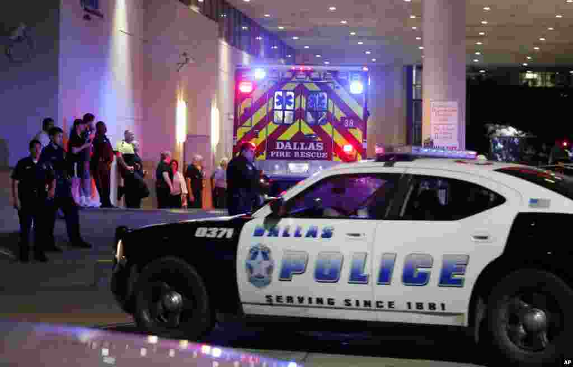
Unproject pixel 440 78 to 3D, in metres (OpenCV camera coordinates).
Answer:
(2.98, -2.04, 19.84)

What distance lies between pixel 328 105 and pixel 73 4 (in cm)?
611

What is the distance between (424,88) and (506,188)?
12.8m

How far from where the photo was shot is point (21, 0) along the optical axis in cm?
2080

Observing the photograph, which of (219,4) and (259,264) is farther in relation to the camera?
(219,4)

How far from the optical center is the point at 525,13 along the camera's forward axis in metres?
38.2

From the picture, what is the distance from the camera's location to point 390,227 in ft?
25.7

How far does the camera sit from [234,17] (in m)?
38.7

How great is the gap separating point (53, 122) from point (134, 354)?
15692 millimetres

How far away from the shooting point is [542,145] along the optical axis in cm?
4988

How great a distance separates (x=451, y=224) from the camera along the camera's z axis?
7.68 m

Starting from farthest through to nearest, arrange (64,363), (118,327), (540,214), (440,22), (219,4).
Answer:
(219,4), (440,22), (118,327), (540,214), (64,363)

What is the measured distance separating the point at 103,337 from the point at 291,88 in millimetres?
16799

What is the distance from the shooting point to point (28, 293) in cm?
1258

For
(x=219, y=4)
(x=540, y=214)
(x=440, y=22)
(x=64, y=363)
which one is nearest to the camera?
(x=64, y=363)

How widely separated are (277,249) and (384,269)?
898mm

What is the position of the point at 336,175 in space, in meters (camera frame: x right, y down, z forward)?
(0.41, -0.07, 8.37)

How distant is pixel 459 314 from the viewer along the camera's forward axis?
7.53 metres

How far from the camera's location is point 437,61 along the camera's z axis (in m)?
19.9

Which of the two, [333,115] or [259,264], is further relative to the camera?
[333,115]

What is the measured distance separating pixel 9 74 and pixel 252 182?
23.7 ft

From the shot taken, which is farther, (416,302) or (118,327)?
(118,327)

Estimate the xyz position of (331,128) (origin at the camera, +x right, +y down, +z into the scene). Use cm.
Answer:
(88, -107, 2011)
